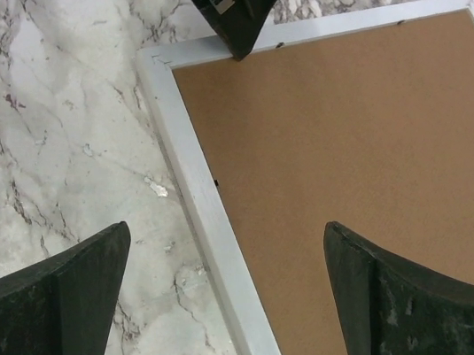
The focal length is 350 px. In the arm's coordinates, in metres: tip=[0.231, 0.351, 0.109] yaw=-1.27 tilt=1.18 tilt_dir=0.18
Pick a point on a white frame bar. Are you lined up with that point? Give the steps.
White frame bar: pixel (256, 345)
Going straight down, the gripper lands at: (192, 252)
Offset right in the image ≈ 0.039 m
Offset up in the image ≈ -0.058 m
Image right, in the arm's axes = (cos(yaw), sin(yaw)) = (cos(-1.27), sin(-1.27)) = (0.296, -0.955)
Image up, in the arm's axes = (-sin(yaw), cos(yaw)) = (0.955, 0.296)
Move = offset right × image right + offset up × image up = 0.039 × (0.296, -0.955) + (-0.058) × (0.955, 0.296) = (-0.044, -0.054) m
Goal = tip + move = (0.231, 0.351) + (-0.044, -0.054) = (0.187, 0.297) m
Distance to move = √((-0.044)² + (-0.054)²) = 0.070 m
Lined up (within 0.02 m)? 0.070 ≥ 0.02, so no
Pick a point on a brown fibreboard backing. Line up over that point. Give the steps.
Brown fibreboard backing: pixel (380, 131)
Going straight down, the gripper lands at: (192, 252)
Offset right in the image ≈ 0.146 m
Offset up in the image ≈ 0.096 m
Image right, in the arm's axes = (cos(yaw), sin(yaw)) = (cos(-1.27), sin(-1.27)) = (0.296, -0.955)
Image up, in the arm's axes = (-sin(yaw), cos(yaw)) = (0.955, 0.296)
Move = offset right × image right + offset up × image up = 0.146 × (0.296, -0.955) + 0.096 × (0.955, 0.296) = (0.135, -0.111) m
Goal = tip + move = (0.231, 0.351) + (0.135, -0.111) = (0.366, 0.240) m
Distance to move = √(0.135² + (-0.111)²) = 0.175 m
Lined up before moving (within 0.02 m)? 0.175 ≥ 0.02, so no
